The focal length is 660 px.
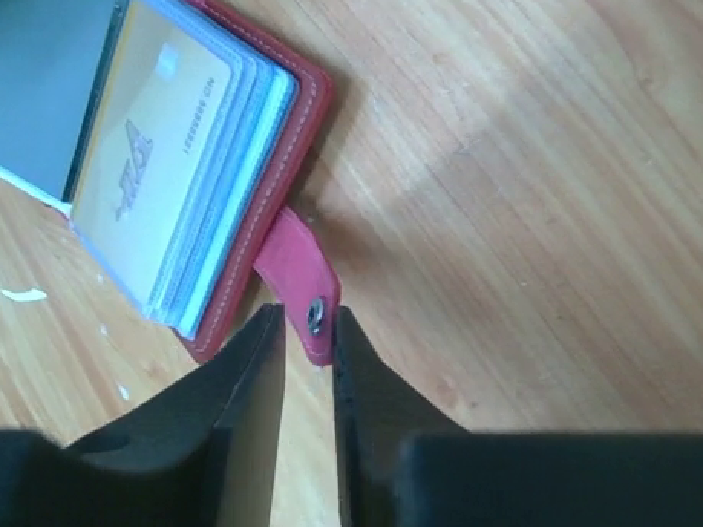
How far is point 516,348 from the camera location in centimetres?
17.4

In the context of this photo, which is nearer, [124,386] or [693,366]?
[693,366]

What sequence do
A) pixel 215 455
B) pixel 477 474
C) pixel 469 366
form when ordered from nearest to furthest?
pixel 477 474
pixel 215 455
pixel 469 366

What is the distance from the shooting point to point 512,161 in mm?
165

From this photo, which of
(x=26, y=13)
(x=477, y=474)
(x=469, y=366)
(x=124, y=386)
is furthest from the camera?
(x=124, y=386)

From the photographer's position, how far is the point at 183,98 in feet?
0.628

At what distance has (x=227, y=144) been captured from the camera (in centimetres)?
18.5

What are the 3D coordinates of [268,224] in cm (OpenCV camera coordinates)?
(-2.5, -1.2, 19.6)

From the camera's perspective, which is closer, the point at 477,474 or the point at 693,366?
the point at 477,474

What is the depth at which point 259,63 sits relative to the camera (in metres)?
0.176

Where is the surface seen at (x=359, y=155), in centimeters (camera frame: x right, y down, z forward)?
(0.2, -3.1, 18.7)

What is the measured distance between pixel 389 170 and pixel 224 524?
0.383 ft

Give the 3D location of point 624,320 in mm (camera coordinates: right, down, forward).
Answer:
(64, 13, 158)

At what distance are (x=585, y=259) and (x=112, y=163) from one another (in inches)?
5.96

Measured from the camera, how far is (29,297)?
28.7 centimetres

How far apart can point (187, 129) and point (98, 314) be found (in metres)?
0.108

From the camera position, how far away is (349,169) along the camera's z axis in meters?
0.190

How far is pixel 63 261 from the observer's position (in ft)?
0.883

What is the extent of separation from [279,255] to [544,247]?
0.243ft

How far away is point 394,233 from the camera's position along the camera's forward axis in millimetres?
186

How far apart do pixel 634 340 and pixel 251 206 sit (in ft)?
0.354

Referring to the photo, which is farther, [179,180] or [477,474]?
[179,180]

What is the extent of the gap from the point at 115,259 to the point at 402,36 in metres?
0.120
